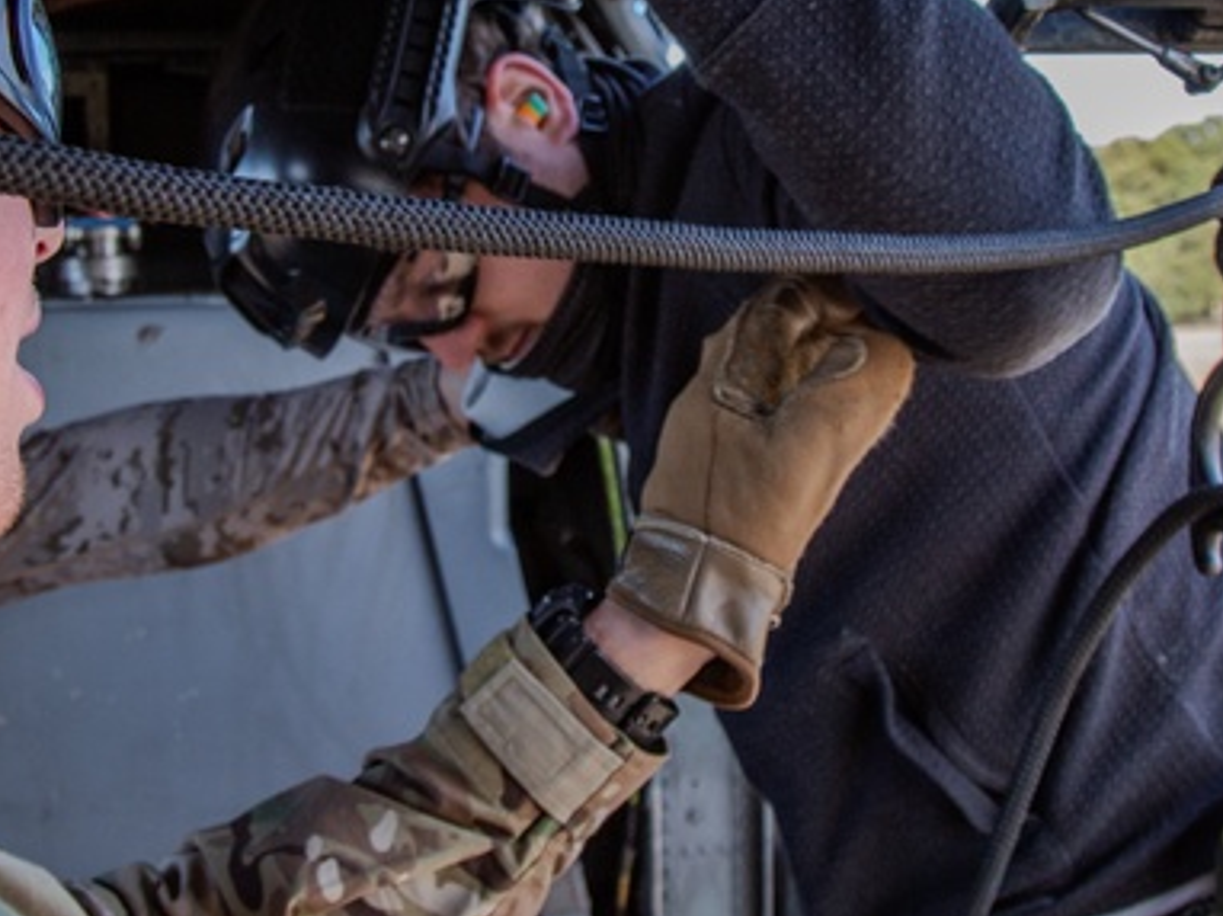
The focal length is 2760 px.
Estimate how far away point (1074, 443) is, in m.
1.310
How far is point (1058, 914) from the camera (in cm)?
133.0
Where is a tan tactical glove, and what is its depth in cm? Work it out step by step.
Location: (757, 472)
Endpoints: (686, 690), (834, 293)
Size in pixels = √((834 − 686)² + (690 − 293)²) = 424 px
True size ≈ 17.7 cm
Depth = focal length × true size / size in pixels = 2760 × 17.7 / 424 = 115.2 cm
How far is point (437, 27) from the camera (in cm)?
151.1
